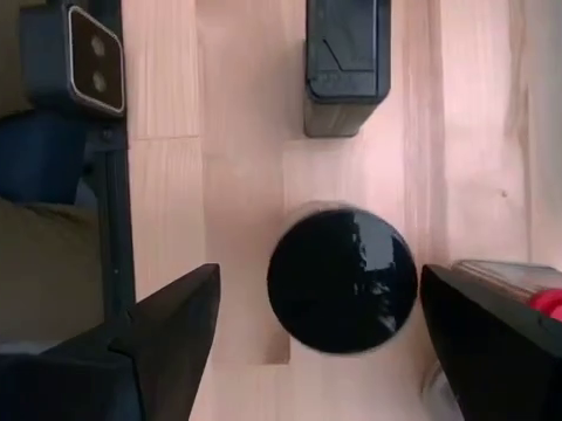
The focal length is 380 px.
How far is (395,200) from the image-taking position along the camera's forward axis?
217 millimetres

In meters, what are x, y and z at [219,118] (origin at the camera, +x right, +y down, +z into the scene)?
(-0.036, -0.053, 0.221)

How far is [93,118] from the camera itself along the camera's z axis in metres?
0.205

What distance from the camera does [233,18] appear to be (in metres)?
0.219

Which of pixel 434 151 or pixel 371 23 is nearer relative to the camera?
pixel 371 23

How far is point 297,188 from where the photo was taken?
22.0 centimetres

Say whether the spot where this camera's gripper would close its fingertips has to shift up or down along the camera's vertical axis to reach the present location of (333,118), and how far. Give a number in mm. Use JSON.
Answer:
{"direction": "up", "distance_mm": 59}

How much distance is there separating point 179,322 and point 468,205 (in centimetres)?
19.1

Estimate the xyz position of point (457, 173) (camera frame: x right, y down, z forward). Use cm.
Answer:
(10.1, -2.1, 21.5)

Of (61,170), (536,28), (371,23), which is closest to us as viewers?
(371,23)

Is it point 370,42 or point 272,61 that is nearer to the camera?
point 370,42

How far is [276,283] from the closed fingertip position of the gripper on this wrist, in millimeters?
13

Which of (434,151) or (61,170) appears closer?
(434,151)

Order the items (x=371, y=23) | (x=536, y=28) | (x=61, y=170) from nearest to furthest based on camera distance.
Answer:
(x=371, y=23), (x=536, y=28), (x=61, y=170)

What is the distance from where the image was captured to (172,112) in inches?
8.75

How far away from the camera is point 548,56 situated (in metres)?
0.210

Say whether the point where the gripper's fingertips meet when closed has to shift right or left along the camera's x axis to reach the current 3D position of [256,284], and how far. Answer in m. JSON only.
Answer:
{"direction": "left", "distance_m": 0.026}

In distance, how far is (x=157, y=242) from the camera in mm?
225

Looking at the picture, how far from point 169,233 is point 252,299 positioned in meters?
0.063

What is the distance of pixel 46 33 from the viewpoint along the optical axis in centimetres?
17.1

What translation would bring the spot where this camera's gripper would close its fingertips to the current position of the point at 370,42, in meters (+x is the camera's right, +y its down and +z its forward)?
(0.021, -0.079, 0.027)

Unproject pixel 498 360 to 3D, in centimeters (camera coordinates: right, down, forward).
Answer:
(4.2, 2.9, 7.2)

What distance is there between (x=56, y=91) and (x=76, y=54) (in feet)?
0.067

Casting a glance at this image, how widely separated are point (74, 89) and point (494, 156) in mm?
222

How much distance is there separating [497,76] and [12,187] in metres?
0.492

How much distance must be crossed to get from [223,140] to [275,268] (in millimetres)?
130

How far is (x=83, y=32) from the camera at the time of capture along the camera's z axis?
0.182m
